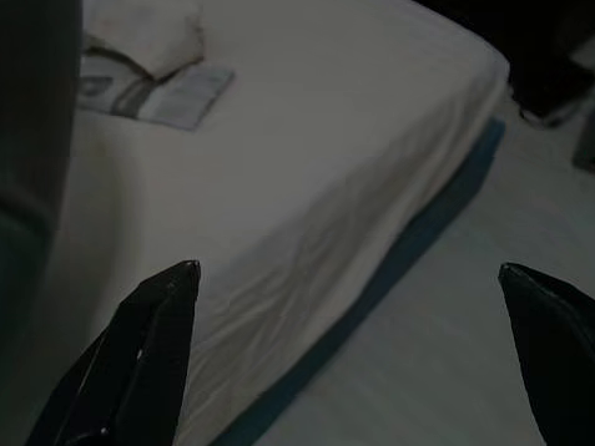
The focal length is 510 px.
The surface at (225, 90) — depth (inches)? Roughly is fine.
roughly 25 in

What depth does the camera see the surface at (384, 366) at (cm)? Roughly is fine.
roughly 86 cm

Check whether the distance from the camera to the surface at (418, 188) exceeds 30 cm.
yep

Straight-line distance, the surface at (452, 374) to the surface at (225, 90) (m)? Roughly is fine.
roughly 0.59 m

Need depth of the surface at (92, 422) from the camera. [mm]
roughly 69 mm

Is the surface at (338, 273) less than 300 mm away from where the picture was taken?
nope

